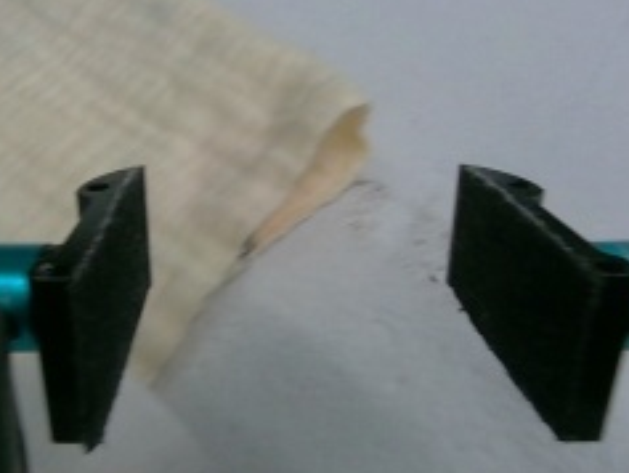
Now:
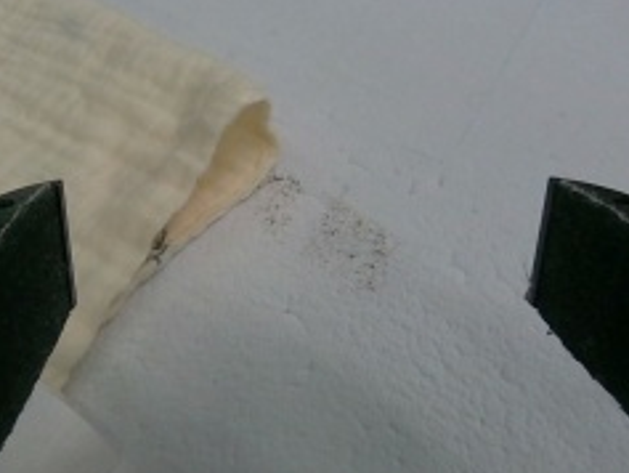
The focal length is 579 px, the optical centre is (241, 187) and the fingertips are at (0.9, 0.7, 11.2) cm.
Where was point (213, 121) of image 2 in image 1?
[313, 122]
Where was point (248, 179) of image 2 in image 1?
[335, 181]
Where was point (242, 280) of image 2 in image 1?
[330, 285]
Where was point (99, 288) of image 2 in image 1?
[189, 285]
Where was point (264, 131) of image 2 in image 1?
[358, 135]
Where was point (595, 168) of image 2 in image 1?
out of view
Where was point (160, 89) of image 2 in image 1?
[254, 83]
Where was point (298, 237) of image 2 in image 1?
[384, 244]
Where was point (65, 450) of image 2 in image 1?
[157, 449]
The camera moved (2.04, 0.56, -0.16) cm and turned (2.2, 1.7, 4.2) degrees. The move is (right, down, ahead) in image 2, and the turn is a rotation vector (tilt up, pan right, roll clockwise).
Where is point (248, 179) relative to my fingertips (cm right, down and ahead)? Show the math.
In image 1: (335, 181)
Lens distortion: small
Without the rotation = (335, 181) rotated by (-2.2, -1.7, -4.2) degrees = (318, 197)
Disparity in x = 318 - 248 = 70 px
Pixels from centre = 318 - 241 = 77 px
Depth = (focal length * move right - pixels from centre * move ahead) / disparity = (579 * 2.04 - 77 * (-0.16)) / 70 = (1181.16 - (-12.32)) / 70 = 1193.48 / 70 = 17.0 cm
Right of the camera = (x - centre x) * depth / focal length = (248 - 241) * 17.0 / 579 = 0.2 cm
Down from the camera = (y - centre y) * depth / focal length = (179 - 187) * 17.0 / 579 = -0.2 cm
From the fingertips = (right, down, depth) - fingertips = (0.2, -0.2, 17.0) - (0.9, 0.7, 11.2) = (-0.7, -0.9, 5.8) cm
Between the fingers? no
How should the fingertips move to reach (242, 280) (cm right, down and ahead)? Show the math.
In image 1: (330, 285)
Lens distortion: small
Without the rotation = (330, 285) rotated by (-2.2, -1.7, -4.2) degrees = (321, 301)
Disparity in x = 321 - 242 = 79 px
Pixels from centre = 321 - 241 = 80 px
Depth = (focal length * move right - pixels from centre * move ahead) / disparity = (579 * 2.04 - 80 * (-0.16)) / 79 = (1181.16 - (-12.8)) / 79 = 1193.96 / 79 = 15.1 cm
Right of the camera = (x - centre x) * depth / focal length = (242 - 241) * 15.1 / 579 = 0.0 cm
Down from the camera = (y - centre y) * depth / focal length = (280 - 187) * 15.1 / 579 = 2.4 cm
From the fingertips = (right, down, depth) - fingertips = (0.0, 2.4, 15.1) - (0.9, 0.7, 11.2) = (-0.9, 1.7, 3.9) cm
Between the fingers? no
